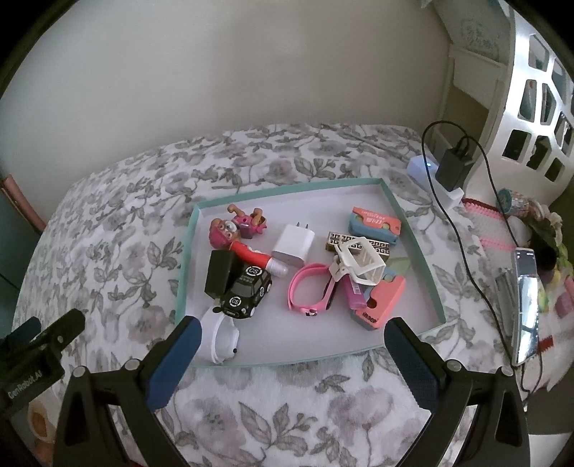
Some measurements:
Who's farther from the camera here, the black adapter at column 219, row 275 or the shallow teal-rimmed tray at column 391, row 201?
the shallow teal-rimmed tray

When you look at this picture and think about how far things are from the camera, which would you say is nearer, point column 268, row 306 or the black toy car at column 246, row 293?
the black toy car at column 246, row 293

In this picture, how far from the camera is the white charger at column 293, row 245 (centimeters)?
25.5 centimeters

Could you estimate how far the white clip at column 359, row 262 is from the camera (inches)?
9.1 inches

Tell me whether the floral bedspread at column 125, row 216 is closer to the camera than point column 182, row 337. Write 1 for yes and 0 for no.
0

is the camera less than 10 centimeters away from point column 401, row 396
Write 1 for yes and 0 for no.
0

